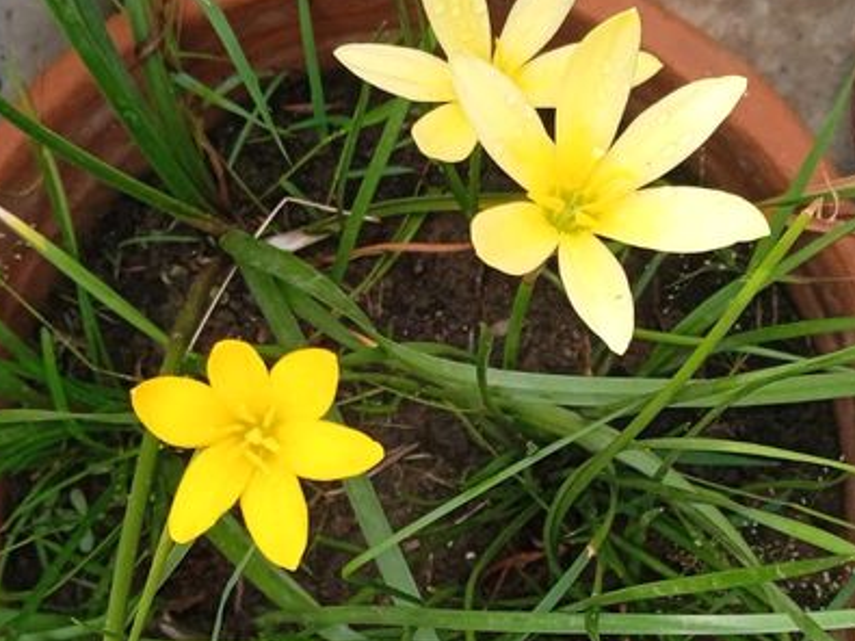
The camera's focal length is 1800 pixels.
<question>Depth-wise, the terracotta flower pot at (273,42) or the yellow rain lily flower at (598,176): which comes first?</question>
<answer>yellow rain lily flower</answer>
<question>Can you estimate how wide the yellow rain lily flower at (598,176) actually is in cm? No need to be exact. Number only.</question>
<answer>7</answer>
